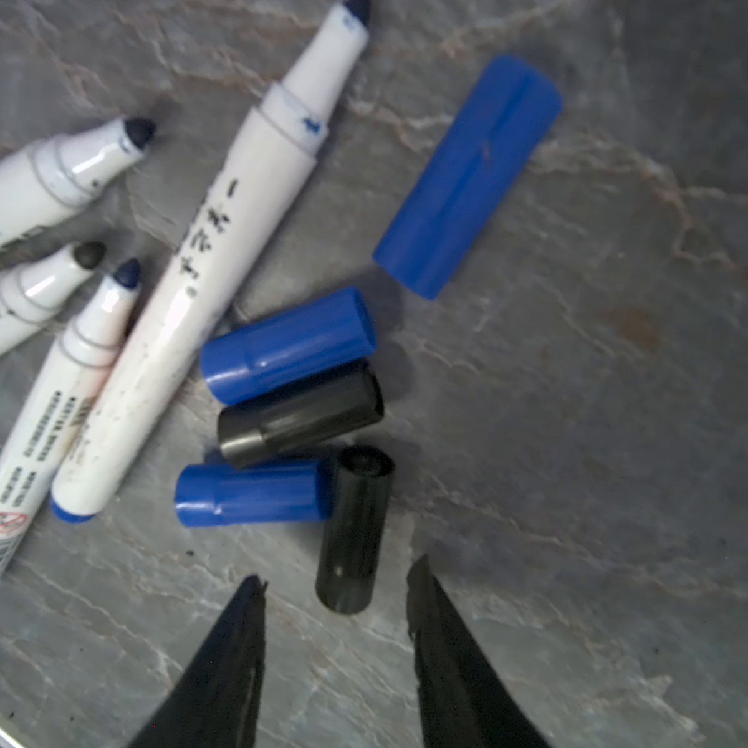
Which appears later when sweeping across the photo from right to left, the black pen cap at column 328, row 403 or the blue pen cap at column 441, row 222?
Answer: The black pen cap
If the image were rotated by 180 degrees, would the blue pen cap at column 441, row 222 lie to the right or left of the black pen cap at column 328, row 403?
Answer: Left
